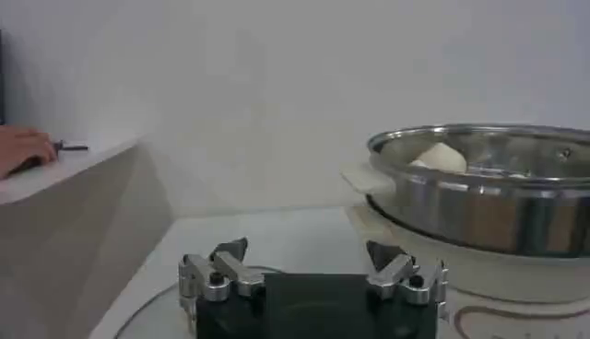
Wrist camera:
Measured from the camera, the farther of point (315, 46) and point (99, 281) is point (99, 281).
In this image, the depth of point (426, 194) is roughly 29 cm.
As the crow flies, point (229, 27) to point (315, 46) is 19 cm.
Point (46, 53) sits 65 cm from the camera.
